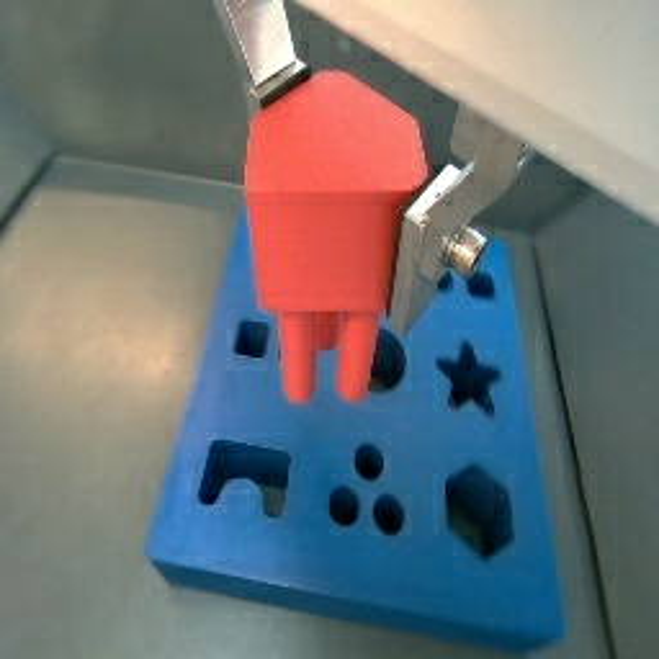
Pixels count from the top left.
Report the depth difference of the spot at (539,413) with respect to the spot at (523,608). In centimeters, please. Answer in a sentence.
The spot at (539,413) sits 11.4 centimeters further back.
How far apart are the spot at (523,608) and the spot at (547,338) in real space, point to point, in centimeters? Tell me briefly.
Looks like 21.0 centimeters.
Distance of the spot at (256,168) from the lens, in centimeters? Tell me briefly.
Maybe 11.1 centimeters.
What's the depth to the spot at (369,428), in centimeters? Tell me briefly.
Somewhere near 26.2 centimeters.
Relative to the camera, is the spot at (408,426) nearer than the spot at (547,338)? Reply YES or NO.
YES.
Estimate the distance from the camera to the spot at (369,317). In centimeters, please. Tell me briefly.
About 14.9 centimeters from the camera.
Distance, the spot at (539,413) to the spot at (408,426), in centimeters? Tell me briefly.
Best guess: 14.0 centimeters.
